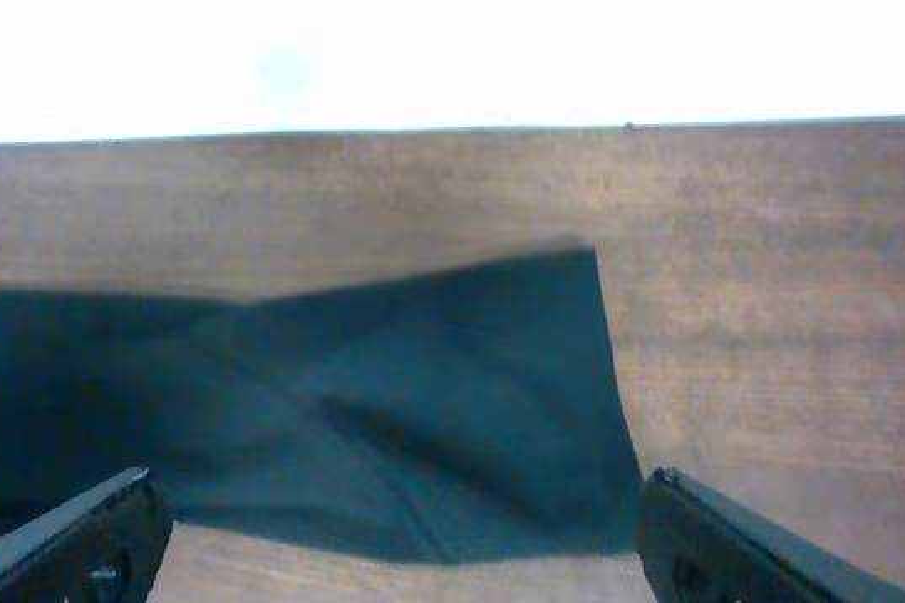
Input: What's the forward offset of the dark garment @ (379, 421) from the fingertips along the tool axis? (in inches) A rough figure will do.
Output: 5 inches
